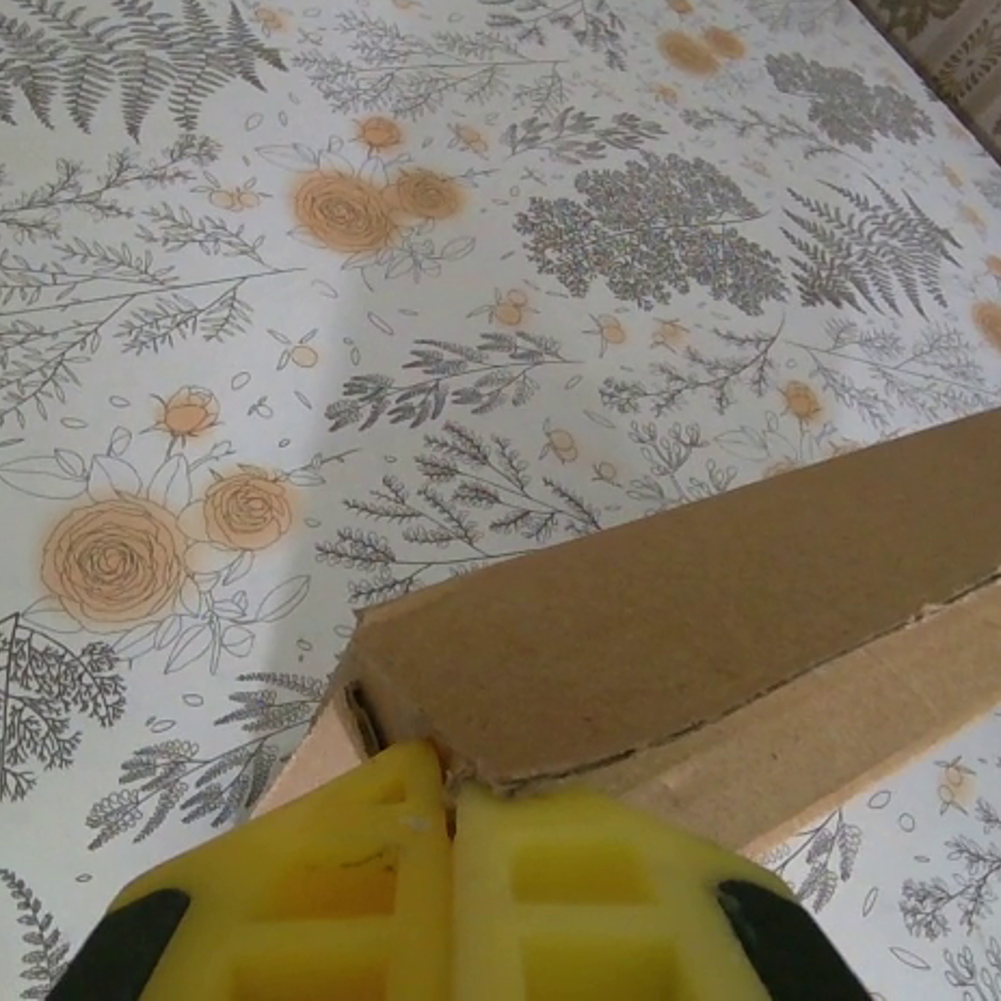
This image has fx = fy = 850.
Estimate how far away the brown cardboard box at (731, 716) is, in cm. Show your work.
Actual size ≈ 5.0 cm
Edges: (668, 513), (770, 839)
Size in the image = sqrt((770 - 668)^2 + (839 - 513)^2) = 342 px
Distance = focal length * actual size / size in the image = 850 * 5.0 / 342 = 12.4 cm
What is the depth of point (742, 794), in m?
0.108
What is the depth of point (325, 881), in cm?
7.3
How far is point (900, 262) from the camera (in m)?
0.457
